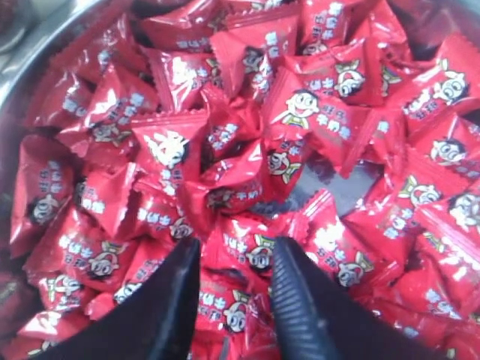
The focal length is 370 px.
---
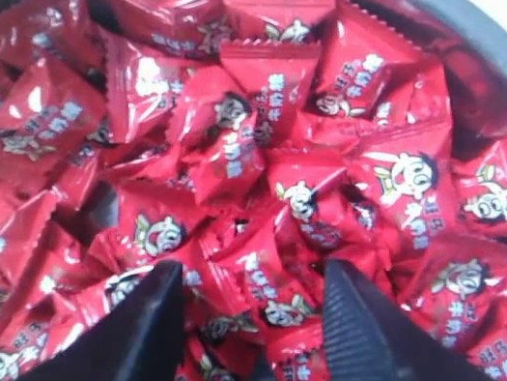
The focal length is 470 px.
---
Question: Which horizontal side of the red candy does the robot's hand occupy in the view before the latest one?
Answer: right

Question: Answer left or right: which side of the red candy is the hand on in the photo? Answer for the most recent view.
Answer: left

